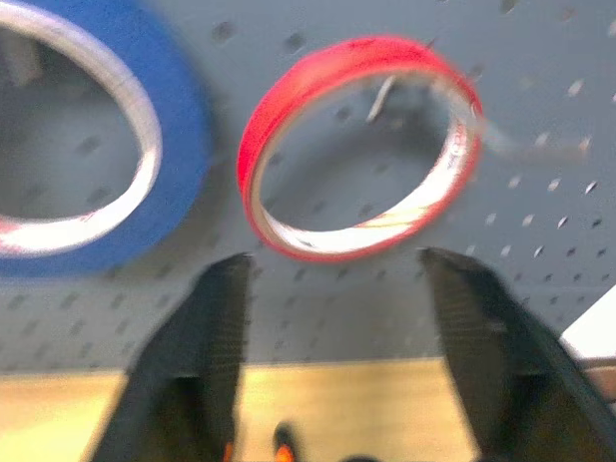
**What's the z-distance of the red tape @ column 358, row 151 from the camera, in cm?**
16.2 cm.

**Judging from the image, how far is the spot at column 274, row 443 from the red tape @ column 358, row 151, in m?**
0.195 m.

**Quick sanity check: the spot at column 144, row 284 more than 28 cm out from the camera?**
No.

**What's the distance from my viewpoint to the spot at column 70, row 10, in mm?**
94 mm.

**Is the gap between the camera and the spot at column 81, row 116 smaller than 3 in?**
No.

